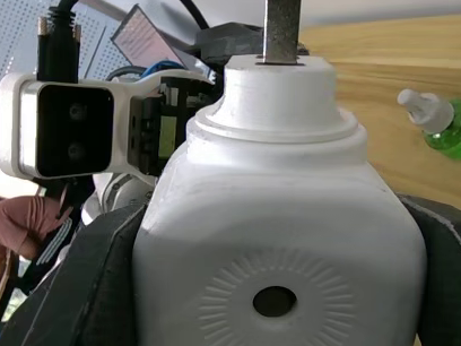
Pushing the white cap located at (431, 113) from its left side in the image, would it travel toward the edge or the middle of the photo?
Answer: the edge
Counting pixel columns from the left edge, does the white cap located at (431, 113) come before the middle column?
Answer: no
